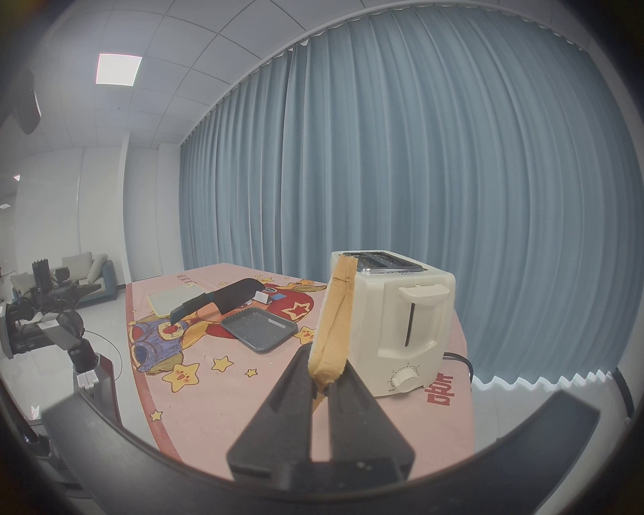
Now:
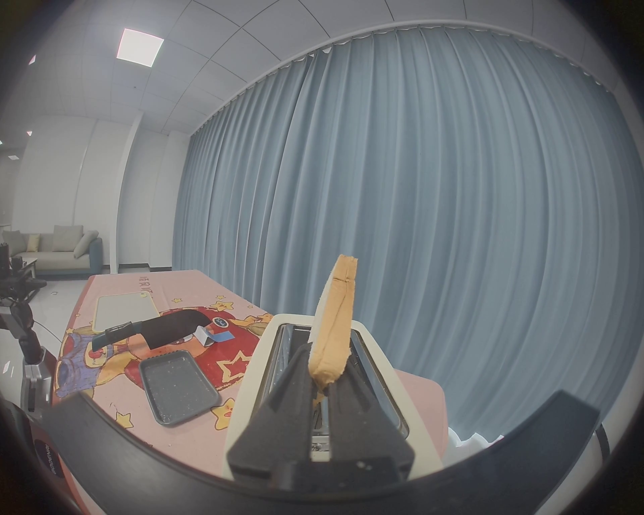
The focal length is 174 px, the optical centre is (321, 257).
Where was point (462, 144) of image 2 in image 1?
[442, 117]
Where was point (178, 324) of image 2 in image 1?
[241, 291]
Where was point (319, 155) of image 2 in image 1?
[317, 144]
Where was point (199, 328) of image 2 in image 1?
[258, 292]
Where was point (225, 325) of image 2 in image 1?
[274, 290]
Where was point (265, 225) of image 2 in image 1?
[277, 214]
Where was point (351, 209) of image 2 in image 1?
[354, 187]
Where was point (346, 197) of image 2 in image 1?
[348, 177]
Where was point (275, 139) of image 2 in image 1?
[272, 135]
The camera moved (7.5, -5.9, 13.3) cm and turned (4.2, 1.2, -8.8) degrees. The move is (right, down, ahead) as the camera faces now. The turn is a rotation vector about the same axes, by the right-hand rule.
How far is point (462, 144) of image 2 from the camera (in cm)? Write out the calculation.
Same point in image 1: (442, 117)
Lens distortion: too large to triangulate
Estimated depth ~ 59.8 cm
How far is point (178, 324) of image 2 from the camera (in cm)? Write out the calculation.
Same point in image 1: (241, 291)
Lens distortion: too large to triangulate
Estimated depth ~ 30.5 cm
